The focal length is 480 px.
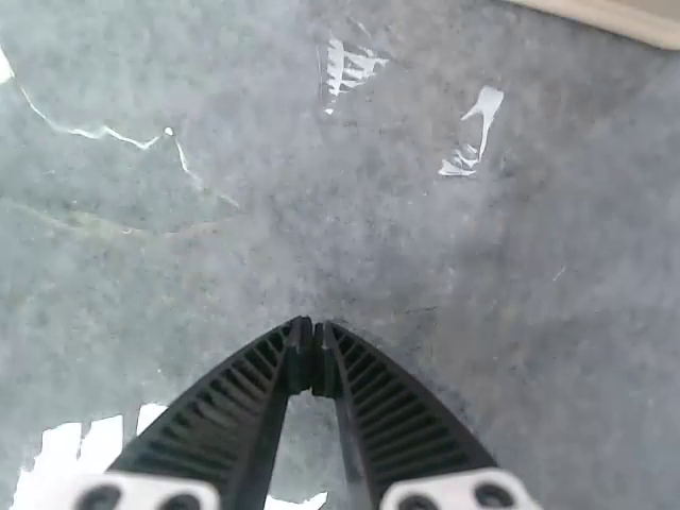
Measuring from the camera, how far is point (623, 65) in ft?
0.45

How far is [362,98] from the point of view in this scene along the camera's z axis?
141mm

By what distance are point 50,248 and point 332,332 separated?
0.09 m

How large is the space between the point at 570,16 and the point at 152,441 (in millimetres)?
151

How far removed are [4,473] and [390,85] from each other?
0.16 meters

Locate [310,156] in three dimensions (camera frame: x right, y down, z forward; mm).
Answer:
(-12, -29, 141)

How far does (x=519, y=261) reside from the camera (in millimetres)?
133

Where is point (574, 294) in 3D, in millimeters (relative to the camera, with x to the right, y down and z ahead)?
(61, 11, 131)

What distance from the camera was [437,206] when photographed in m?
0.14

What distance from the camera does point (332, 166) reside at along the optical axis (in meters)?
0.14

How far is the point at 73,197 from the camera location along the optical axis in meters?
0.14

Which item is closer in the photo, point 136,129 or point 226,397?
point 226,397

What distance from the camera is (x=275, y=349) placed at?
115mm

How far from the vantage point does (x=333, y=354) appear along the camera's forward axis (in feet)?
0.38

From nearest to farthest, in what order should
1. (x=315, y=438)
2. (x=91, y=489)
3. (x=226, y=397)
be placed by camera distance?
1. (x=91, y=489)
2. (x=226, y=397)
3. (x=315, y=438)

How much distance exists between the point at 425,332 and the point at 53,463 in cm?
11.2

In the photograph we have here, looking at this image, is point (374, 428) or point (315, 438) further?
point (315, 438)

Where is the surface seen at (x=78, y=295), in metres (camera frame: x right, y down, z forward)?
(-0.080, 0.012, 0.142)

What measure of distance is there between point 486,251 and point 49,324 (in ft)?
0.42

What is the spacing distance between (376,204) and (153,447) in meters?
0.08

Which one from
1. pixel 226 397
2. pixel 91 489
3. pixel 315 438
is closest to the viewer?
pixel 91 489

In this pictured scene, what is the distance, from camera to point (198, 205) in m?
0.14

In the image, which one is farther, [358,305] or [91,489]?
[358,305]
